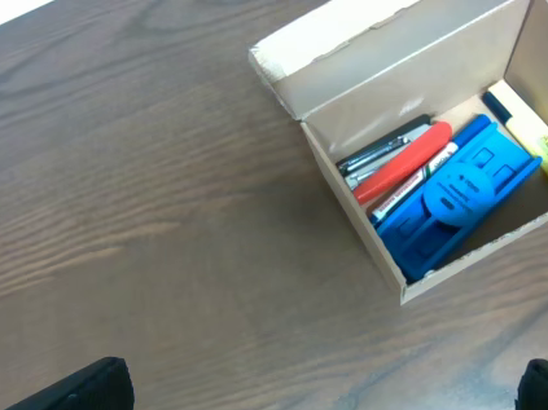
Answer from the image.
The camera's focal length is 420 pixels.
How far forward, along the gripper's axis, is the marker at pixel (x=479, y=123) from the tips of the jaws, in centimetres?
29.3
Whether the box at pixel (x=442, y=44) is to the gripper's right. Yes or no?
Yes
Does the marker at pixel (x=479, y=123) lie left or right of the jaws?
right
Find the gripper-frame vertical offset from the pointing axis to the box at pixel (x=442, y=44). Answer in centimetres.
up: 6.2
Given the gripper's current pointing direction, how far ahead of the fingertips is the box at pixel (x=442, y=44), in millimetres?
245
